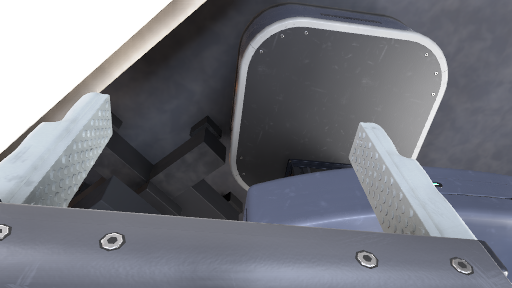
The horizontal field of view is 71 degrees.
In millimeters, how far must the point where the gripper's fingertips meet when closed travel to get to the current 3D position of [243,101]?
659

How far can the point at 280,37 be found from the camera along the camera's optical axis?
745mm

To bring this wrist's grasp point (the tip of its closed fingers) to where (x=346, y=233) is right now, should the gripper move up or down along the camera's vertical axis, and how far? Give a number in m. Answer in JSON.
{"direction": "down", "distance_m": 0.027}

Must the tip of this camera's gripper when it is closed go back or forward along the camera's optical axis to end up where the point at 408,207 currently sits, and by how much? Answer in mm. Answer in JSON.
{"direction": "back", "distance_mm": 48}

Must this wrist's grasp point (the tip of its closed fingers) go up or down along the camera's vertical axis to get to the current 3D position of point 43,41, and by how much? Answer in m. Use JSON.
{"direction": "up", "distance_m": 0.065}

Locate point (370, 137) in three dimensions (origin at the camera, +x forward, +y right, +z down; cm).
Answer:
(15.1, 4.8, -0.3)

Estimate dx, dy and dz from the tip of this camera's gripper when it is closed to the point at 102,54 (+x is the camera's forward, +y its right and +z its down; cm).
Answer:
(9.7, -10.3, -5.8)

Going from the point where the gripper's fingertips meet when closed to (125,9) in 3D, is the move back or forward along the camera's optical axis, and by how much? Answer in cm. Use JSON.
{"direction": "forward", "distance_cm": 8.2}

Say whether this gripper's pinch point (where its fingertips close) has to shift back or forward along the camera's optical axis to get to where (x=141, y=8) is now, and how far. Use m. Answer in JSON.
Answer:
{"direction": "forward", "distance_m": 0.082}

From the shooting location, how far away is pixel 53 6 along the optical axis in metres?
0.243

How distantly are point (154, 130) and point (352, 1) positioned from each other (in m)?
0.690

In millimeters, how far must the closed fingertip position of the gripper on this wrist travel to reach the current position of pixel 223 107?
943

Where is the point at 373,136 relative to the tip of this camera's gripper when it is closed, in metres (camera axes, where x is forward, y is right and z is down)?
(-0.011, 0.059, 0.004)

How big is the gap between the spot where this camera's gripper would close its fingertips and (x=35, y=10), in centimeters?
18.3

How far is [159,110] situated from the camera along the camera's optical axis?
1093 mm

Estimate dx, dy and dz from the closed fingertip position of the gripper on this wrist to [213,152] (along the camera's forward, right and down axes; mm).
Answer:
(850, -111, 31)

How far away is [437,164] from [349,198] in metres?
1.038

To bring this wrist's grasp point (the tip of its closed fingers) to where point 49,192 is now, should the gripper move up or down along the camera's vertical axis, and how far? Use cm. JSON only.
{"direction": "down", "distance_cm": 2.2}

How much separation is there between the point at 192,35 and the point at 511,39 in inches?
35.63

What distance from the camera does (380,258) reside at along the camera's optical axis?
0.242 ft
